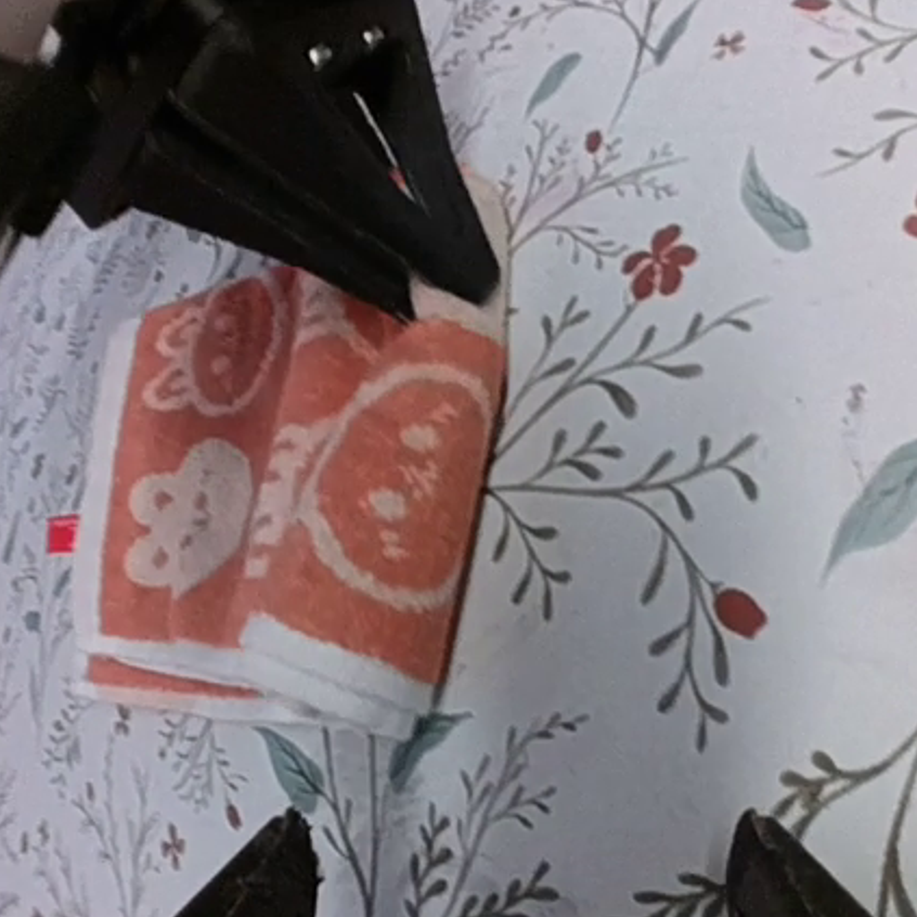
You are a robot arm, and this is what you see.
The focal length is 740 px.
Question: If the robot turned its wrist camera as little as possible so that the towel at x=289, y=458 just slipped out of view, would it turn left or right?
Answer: right

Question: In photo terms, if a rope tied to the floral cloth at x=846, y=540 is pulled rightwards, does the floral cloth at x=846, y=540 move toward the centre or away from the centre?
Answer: away from the centre

